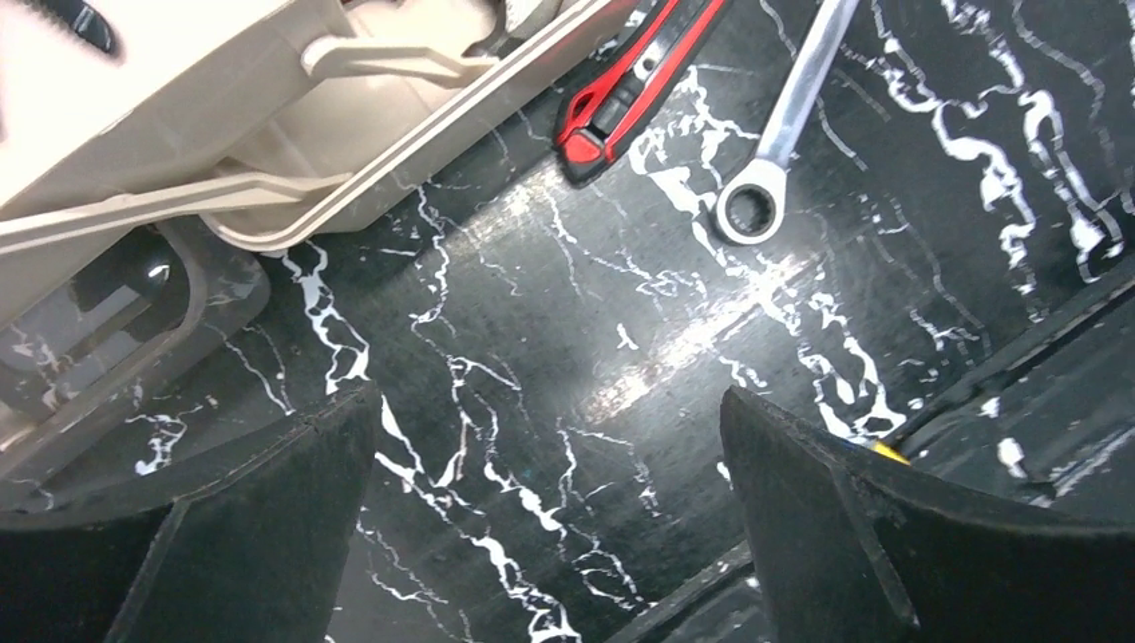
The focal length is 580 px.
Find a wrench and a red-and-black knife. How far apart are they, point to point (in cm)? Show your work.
Wrench: pixel (754, 190), depth: about 31.1 cm
Red-and-black knife: pixel (608, 113), depth: about 28.3 cm
Gap in the image plane: about 8.7 cm
Depth gap = 31.1 - 28.3 = 2.8 cm
Distance = sqrt(gap in the image plane^2 + depth gap^2) = sqrt(8.7^2 + 2.8^2) = 9.1 cm
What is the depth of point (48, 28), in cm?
16.3
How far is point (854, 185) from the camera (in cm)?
31.4
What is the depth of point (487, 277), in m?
0.30
